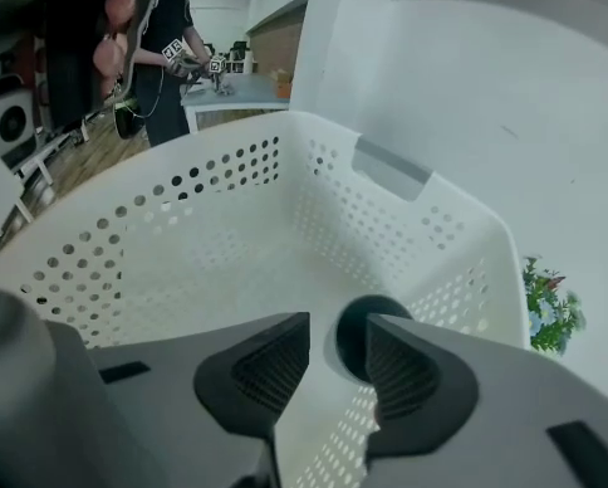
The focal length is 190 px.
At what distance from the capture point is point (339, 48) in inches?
19.06

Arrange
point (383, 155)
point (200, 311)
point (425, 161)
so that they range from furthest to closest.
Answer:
point (425, 161), point (200, 311), point (383, 155)

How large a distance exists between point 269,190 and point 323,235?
0.099m

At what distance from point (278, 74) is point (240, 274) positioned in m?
1.598

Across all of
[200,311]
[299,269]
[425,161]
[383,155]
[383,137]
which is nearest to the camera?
[383,155]

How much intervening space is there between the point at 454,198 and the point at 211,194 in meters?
0.230

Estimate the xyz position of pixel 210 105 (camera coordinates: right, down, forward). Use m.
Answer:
(-0.533, -0.716, 0.822)

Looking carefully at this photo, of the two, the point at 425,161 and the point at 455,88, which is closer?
the point at 455,88

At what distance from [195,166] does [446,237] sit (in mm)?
244

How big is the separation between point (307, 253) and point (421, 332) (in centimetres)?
23.4

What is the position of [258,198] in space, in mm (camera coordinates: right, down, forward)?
(-56, -54, 224)

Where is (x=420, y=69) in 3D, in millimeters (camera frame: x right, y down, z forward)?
(321, -504, 342)

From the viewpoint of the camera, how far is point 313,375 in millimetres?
218

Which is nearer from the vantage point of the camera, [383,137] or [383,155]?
[383,155]

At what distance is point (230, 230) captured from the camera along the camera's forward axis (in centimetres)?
22.1

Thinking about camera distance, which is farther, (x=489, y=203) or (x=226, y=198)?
(x=489, y=203)

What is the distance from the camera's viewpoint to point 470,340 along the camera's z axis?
0.058 m

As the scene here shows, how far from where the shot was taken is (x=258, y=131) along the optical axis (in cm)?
16.9

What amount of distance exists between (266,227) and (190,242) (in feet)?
0.344

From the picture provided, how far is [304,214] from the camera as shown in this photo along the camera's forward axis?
27.1 centimetres

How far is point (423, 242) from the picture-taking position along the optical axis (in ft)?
0.581

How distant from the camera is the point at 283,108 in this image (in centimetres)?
94.9

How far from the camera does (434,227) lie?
0.161 metres
